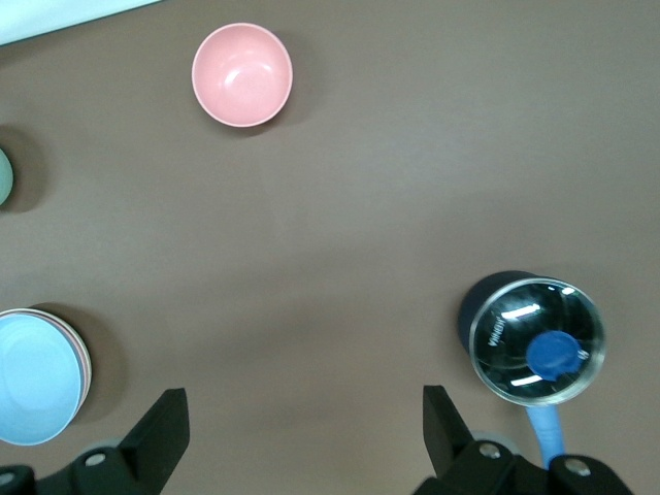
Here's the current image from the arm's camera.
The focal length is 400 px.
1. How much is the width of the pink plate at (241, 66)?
The estimated width of the pink plate at (241, 66) is 13.9cm.
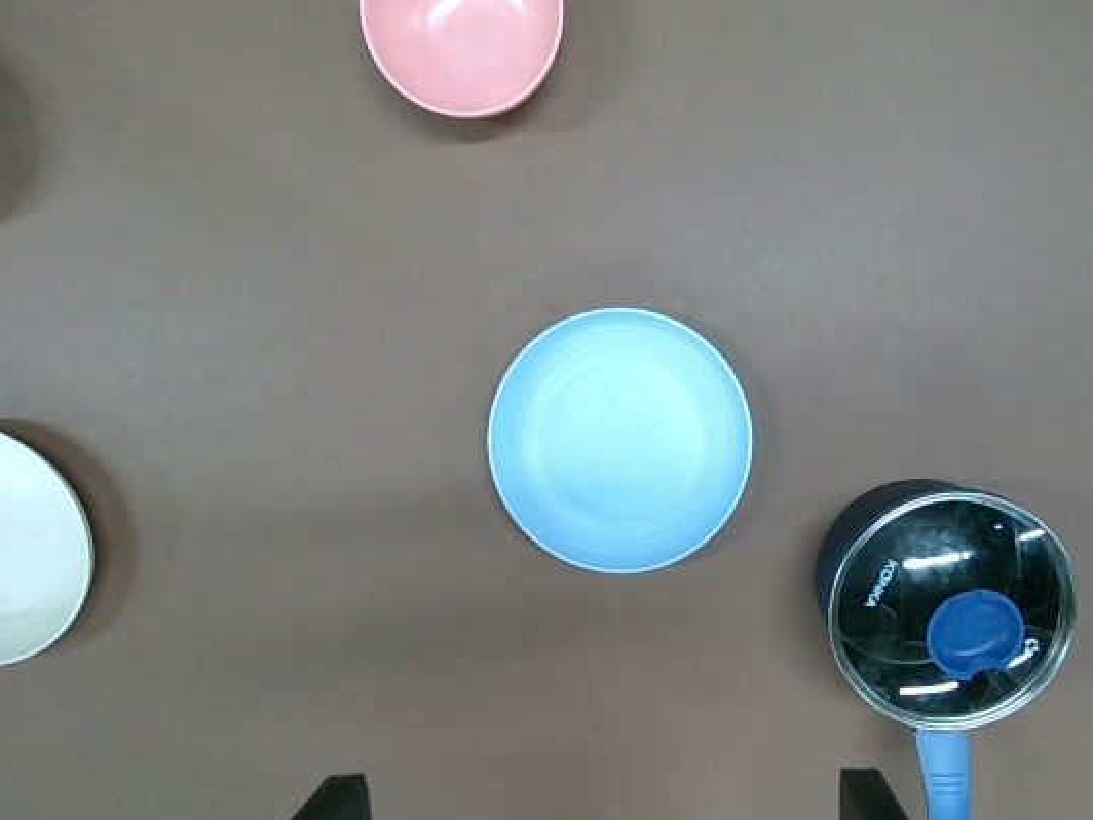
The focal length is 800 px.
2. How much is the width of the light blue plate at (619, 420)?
The estimated width of the light blue plate at (619, 420) is 20.0cm.
